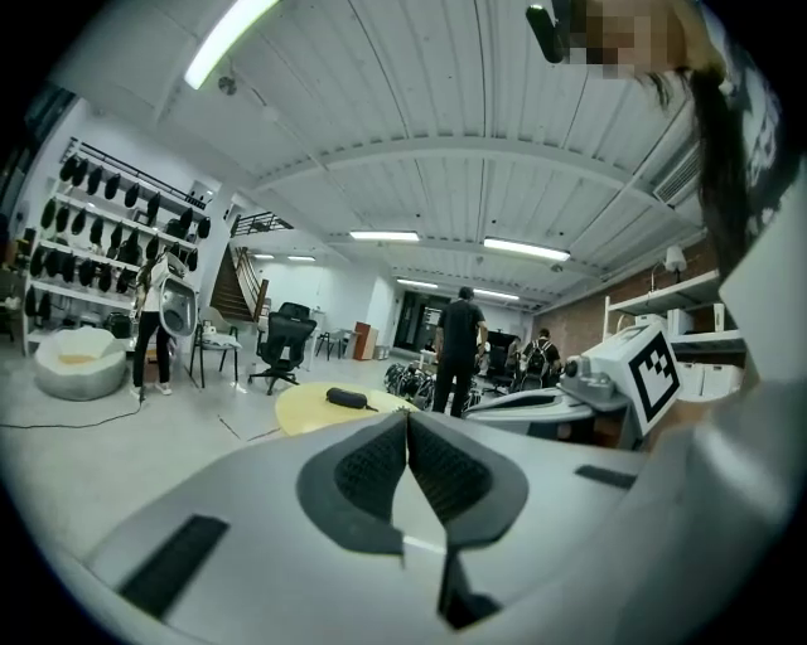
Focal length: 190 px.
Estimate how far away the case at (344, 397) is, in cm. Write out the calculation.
Physical span ≈ 16.1 cm
Opposite edges: (326, 393), (367, 403)
Span in the image = sqrt((367 - 326)^2 + (403 - 393)^2) = 42 px
Distance = focal length * physical span / span in the image = 190 * 16.1 / 42 = 72.8 cm
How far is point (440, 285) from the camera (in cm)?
497.8
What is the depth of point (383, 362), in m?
5.220
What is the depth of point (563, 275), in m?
3.202
